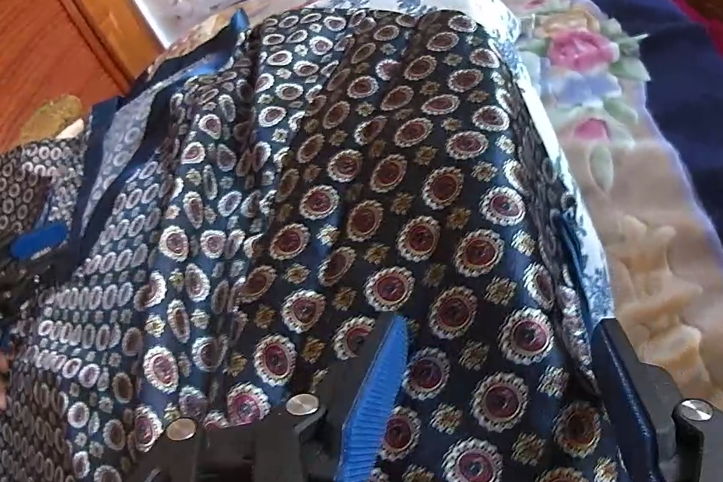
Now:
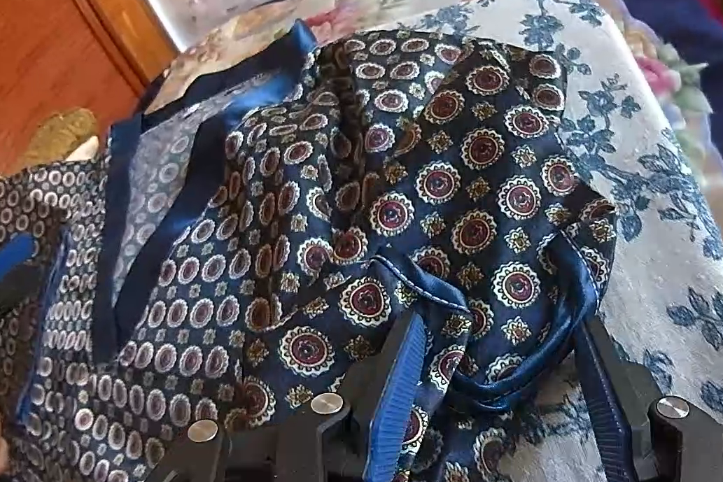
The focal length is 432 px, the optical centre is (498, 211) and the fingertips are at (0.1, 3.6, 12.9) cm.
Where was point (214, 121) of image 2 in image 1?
[166, 90]
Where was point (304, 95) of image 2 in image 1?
[227, 62]
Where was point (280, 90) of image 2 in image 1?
[217, 65]
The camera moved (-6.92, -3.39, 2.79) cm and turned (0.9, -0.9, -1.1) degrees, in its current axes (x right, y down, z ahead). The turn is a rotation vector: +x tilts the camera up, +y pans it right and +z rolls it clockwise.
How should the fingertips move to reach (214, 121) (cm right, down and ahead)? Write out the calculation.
Same point in image 1: (166, 90)
Lens distortion: too large to triangulate
Depth ≈ 21.6 cm
Right of the camera ≈ -17.2 cm
Down from the camera ≈ -5.5 cm
From the fingertips = (right, down, depth) - fingertips = (-17.2, -5.5, 21.6) - (0.1, 3.6, 12.9) = (-17.3, -9.1, 8.7) cm
Between the fingers? no
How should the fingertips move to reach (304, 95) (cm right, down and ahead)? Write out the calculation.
Same point in image 1: (227, 62)
Lens distortion: too large to triangulate
Depth ≈ 21.4 cm
Right of the camera ≈ -10.6 cm
Down from the camera ≈ -6.4 cm
From the fingertips = (right, down, depth) - fingertips = (-10.6, -6.4, 21.4) - (0.1, 3.6, 12.9) = (-10.7, -10.0, 8.5) cm
Between the fingers? no
